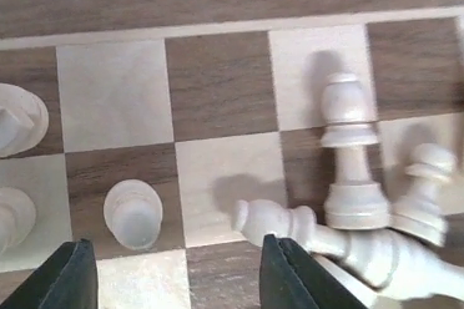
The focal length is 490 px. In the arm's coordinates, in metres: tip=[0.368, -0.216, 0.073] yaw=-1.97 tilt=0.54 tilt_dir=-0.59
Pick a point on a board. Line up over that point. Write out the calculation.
Board: at (201, 111)
Spot straight below the gripper: (163, 229)
Error right in the picture ≈ 0.010 m
Error up in the picture ≈ 0.033 m
Picture right, in the arm's axes = (cos(yaw), sin(yaw)) = (cos(-1.97), sin(-1.97)) = (-0.389, -0.921)
Picture up, in the arm's axes = (-sin(yaw), cos(yaw)) = (0.921, -0.389)
Move = error right · picture right + error up · picture up = 0.010 · (-0.389, -0.921) + 0.033 · (0.921, -0.389) = (0.027, -0.022) m
New position = tip + move = (0.368, -0.216) + (0.027, -0.022) = (0.395, -0.238) m
Length of the move = √(0.027² + (-0.022)²) = 0.035 m
Lined up to begin with (within 0.02 m)? 0.035 ≥ 0.02, so no
